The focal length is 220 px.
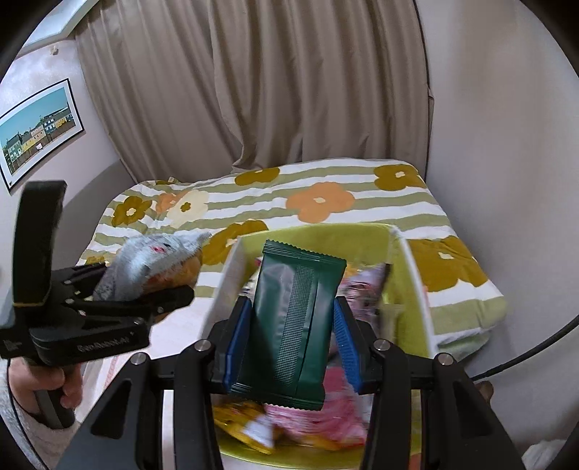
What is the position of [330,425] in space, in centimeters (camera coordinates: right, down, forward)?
(3.8, 17.1, 15.5)

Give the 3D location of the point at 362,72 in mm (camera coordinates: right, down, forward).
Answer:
(418, -986, 933)

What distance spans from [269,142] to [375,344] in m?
1.38

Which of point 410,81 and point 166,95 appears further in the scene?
point 166,95

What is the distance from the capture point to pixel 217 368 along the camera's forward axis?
0.221 feet

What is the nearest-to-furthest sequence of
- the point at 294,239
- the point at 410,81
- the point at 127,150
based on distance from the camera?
1. the point at 294,239
2. the point at 410,81
3. the point at 127,150

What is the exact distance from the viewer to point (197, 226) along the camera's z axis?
979mm

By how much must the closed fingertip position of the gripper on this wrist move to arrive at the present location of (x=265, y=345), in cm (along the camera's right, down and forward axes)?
(-1.3, 1.4, -2.6)

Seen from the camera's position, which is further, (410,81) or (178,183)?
(178,183)

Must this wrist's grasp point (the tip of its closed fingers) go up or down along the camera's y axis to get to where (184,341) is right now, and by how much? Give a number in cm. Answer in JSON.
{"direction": "down", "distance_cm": 13.9}

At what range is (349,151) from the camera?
1.27 meters

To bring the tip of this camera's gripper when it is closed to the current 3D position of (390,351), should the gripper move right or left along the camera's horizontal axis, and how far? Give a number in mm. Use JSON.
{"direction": "right", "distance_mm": 38}

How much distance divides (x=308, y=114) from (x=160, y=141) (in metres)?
1.10

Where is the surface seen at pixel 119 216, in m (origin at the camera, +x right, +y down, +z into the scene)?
(-1.090, -0.182, 1.098)

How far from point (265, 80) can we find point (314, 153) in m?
0.55

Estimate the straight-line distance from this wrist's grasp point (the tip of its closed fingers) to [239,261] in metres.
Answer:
0.24

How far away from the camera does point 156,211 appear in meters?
1.18

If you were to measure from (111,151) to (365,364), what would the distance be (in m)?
2.03

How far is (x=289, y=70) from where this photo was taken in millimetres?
987

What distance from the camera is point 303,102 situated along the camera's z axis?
3.614ft

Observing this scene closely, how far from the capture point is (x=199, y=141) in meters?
1.30

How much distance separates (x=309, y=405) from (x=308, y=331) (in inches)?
1.58

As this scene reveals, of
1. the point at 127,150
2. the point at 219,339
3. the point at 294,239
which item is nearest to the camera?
the point at 219,339

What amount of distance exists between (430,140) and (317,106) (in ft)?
2.38

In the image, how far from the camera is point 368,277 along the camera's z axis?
0.22m

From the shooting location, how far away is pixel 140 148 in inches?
50.67

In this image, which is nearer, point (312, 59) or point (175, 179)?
point (312, 59)
